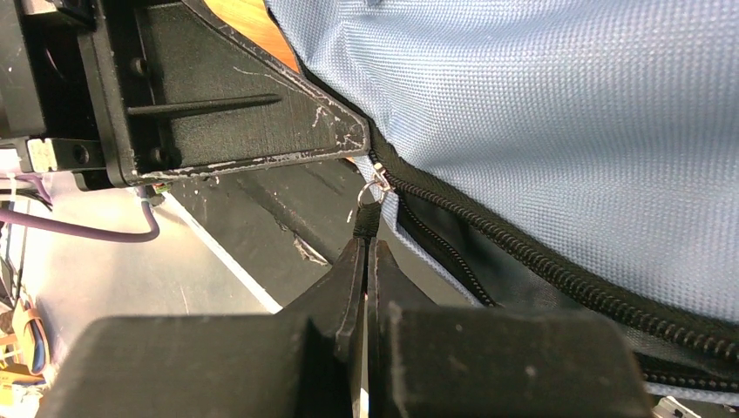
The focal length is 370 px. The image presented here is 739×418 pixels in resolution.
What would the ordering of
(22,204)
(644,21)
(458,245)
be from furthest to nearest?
(22,204), (458,245), (644,21)

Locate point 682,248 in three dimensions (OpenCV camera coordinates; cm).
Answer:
(8.1, 1.1, 9.5)

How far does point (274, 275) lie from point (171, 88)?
6.56 inches

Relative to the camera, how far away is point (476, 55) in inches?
4.12

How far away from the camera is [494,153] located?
0.116 metres

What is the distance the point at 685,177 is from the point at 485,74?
0.055 meters

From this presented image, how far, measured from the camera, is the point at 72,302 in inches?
20.05

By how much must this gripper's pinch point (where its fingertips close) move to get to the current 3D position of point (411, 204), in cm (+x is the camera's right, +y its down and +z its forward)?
(2.4, -1.9, 0.0)

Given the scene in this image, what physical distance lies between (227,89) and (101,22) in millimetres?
40

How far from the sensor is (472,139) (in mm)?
114

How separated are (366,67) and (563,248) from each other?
0.086m

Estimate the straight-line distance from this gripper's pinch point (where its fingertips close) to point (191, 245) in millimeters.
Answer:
241

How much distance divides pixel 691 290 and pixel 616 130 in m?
0.046

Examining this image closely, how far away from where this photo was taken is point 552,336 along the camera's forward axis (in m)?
0.033

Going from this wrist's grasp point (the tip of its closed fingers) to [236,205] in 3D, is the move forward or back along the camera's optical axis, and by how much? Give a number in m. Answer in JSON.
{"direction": "forward", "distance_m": 0.145}

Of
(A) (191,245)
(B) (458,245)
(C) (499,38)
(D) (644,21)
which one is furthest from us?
(A) (191,245)

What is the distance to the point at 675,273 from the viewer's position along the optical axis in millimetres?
97

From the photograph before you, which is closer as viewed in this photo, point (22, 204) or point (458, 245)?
point (458, 245)

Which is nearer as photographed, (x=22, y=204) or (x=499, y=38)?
(x=499, y=38)

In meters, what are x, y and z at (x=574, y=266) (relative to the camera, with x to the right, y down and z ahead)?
(0.063, 0.018, 0.112)

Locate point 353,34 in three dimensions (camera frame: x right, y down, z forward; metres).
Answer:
(-0.004, -0.058, 0.126)

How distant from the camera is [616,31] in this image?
0.085 m

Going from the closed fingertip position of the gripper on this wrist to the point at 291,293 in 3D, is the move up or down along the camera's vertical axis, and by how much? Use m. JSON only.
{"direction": "down", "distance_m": 0.043}

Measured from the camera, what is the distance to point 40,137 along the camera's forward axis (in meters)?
0.106

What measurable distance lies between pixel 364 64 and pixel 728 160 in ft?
0.326

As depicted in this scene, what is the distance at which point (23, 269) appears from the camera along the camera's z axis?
63.3cm

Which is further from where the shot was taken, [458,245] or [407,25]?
[458,245]
